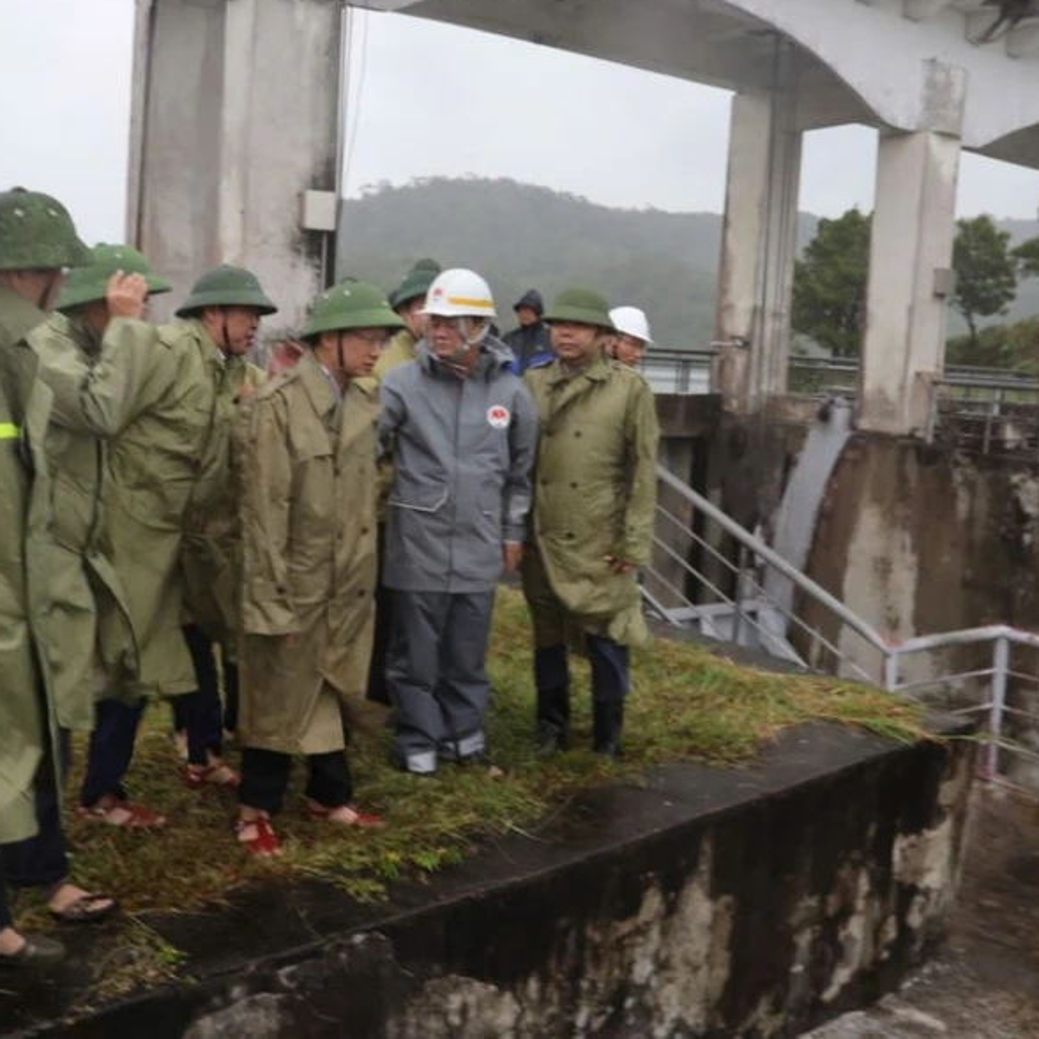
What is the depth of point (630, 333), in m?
5.133
